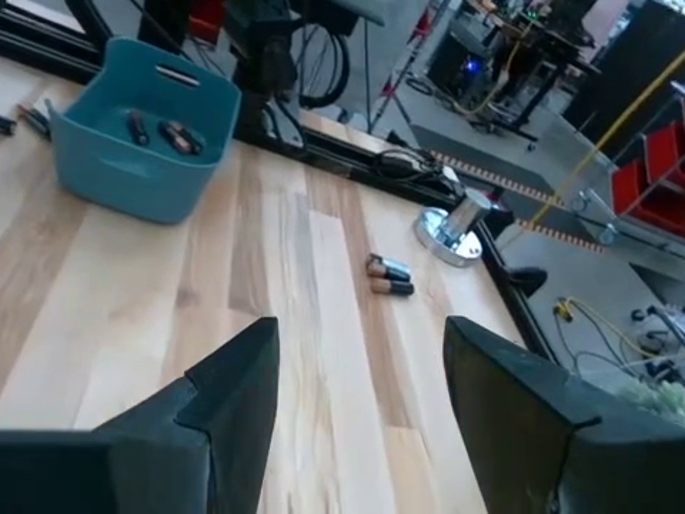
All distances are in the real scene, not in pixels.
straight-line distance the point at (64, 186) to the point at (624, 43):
5.52 metres
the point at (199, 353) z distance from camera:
0.34 metres
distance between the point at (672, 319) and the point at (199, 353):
3.33 metres
